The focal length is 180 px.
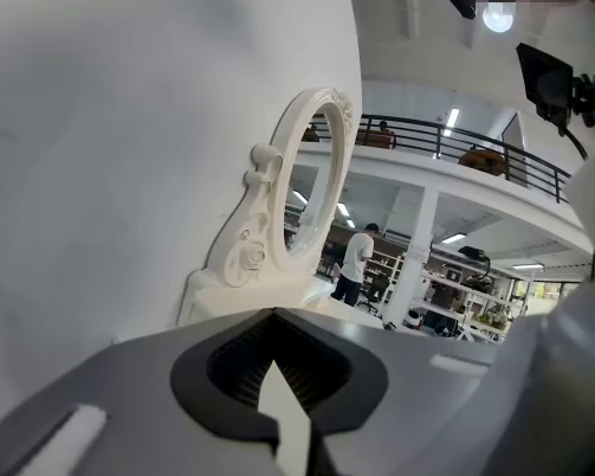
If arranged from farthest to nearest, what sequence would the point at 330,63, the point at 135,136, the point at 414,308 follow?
the point at 414,308, the point at 330,63, the point at 135,136

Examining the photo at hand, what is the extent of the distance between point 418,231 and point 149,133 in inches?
116.60

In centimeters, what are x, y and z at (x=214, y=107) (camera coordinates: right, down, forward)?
(-13.3, -21.9, 23.3)

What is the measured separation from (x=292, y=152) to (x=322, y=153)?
305.6cm

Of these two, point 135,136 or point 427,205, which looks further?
point 427,205

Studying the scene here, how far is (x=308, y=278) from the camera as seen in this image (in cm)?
85.0

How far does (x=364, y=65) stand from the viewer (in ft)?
9.550

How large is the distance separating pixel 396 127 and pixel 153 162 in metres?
3.917

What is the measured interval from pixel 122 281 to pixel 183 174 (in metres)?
0.192

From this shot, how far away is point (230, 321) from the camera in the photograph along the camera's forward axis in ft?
0.299

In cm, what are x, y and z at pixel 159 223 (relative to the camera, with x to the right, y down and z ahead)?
(-20.9, -1.9, 22.4)

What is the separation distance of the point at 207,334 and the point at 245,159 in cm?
34.2

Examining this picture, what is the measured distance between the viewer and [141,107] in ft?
0.460

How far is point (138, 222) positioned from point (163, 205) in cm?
4.5

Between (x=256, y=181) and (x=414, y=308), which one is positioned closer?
(x=256, y=181)

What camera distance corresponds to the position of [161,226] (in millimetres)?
229

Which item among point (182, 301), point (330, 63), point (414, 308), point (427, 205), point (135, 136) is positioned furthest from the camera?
point (414, 308)

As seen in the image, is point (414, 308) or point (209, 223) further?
point (414, 308)

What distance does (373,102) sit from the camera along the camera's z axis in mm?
3729

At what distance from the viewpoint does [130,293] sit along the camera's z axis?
0.205m

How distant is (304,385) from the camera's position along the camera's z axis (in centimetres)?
8.6

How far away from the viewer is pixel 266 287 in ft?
1.685

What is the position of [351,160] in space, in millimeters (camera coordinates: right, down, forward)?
(960, -1311, 2885)
